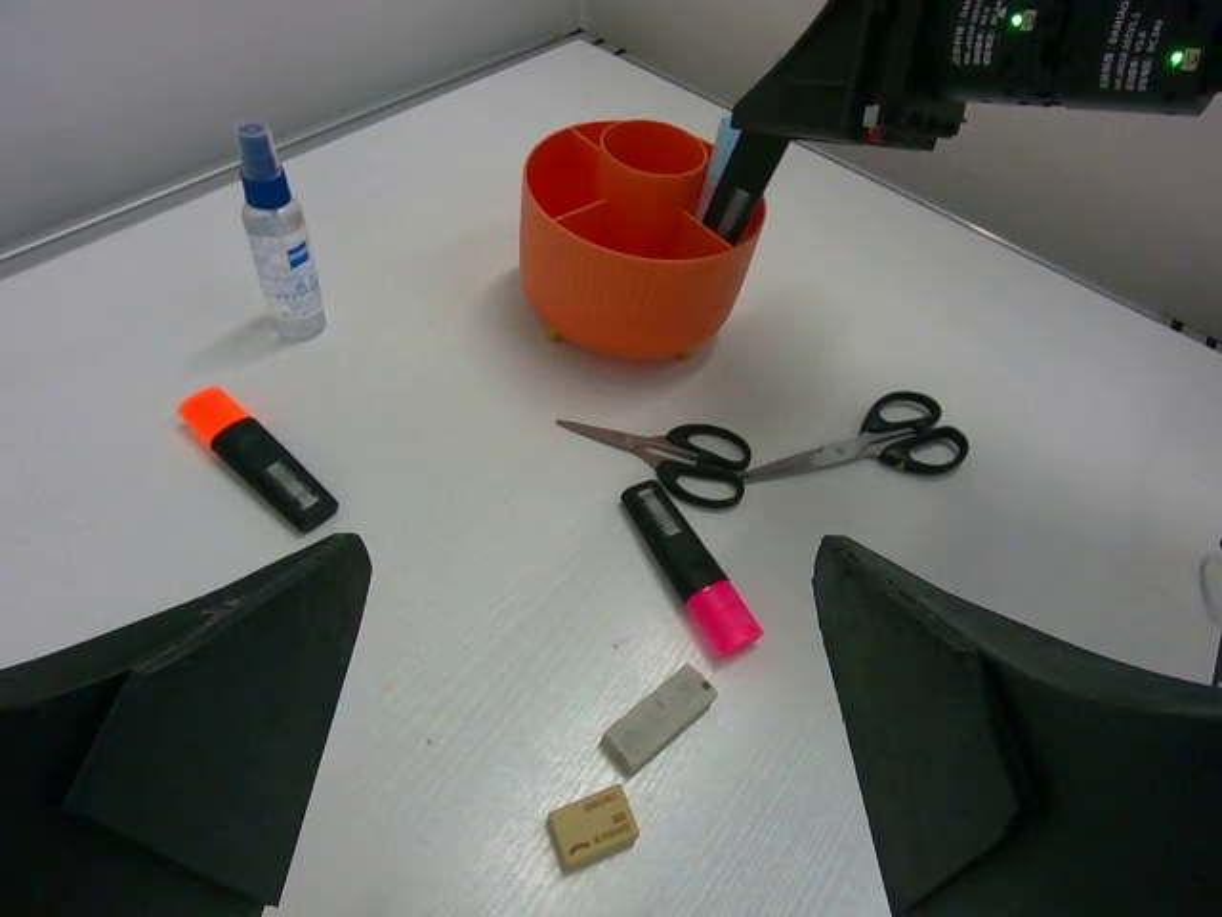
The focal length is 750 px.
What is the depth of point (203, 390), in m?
0.40
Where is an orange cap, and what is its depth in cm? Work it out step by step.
Position in the image: (210, 411)
Opposite edges: (190, 426), (231, 398)
Span in pixels = sqrt((231 - 190)**2 + (426 - 398)**2) = 50 px
True span ~ 2.5 cm
Depth = focal length * true span / span in pixels = 750 * 2.5 / 50 = 37.5 cm
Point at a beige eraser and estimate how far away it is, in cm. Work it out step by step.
Position in the image: (596, 826)
Opposite edges: (555, 844), (630, 812)
Span in pixels = sqrt((630 - 555)**2 + (844 - 812)**2) = 82 px
True span ~ 3.3 cm
Depth = focal length * true span / span in pixels = 750 * 3.3 / 82 = 30.2 cm
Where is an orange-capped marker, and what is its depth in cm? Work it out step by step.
Position in the image: (239, 440)
Opposite edges: (241, 476), (275, 440)
Span in pixels = sqrt((275 - 241)**2 + (476 - 440)**2) = 50 px
True span ~ 2.5 cm
Depth = focal length * true span / span in pixels = 750 * 2.5 / 50 = 37.5 cm
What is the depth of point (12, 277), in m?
0.45
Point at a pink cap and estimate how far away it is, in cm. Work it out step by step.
Position in the image: (722, 619)
Opposite edges: (703, 589), (743, 648)
Span in pixels = sqrt((743 - 703)**2 + (648 - 589)**2) = 71 px
True span ~ 3.4 cm
Depth = focal length * true span / span in pixels = 750 * 3.4 / 71 = 35.9 cm
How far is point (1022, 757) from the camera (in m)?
0.07
